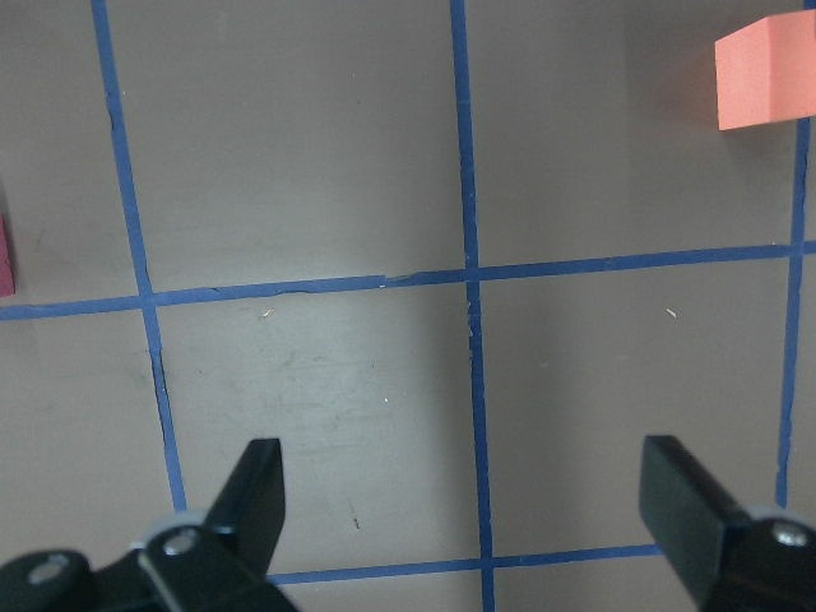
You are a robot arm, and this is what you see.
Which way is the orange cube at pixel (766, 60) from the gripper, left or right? Right for the orange cube at pixel (766, 60).
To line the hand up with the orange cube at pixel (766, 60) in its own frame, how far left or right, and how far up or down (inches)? It's 7.7 inches right and 5.6 inches up in the gripper's frame.
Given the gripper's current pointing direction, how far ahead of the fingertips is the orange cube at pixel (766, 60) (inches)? 9.4 inches from the fingertips.
